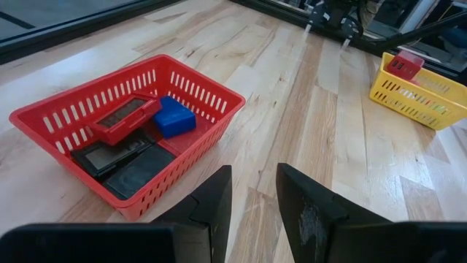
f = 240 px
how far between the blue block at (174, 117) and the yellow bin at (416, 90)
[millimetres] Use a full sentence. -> The distance separating the blue block at (174, 117) and the yellow bin at (416, 90) is roughly 390 millimetres.
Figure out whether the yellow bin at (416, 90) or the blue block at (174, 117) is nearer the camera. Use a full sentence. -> Comparing the blue block at (174, 117) with the yellow bin at (416, 90), the nearer to the camera is the blue block.
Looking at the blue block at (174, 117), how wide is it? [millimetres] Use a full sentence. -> In reality, the blue block at (174, 117) is 36 millimetres wide.
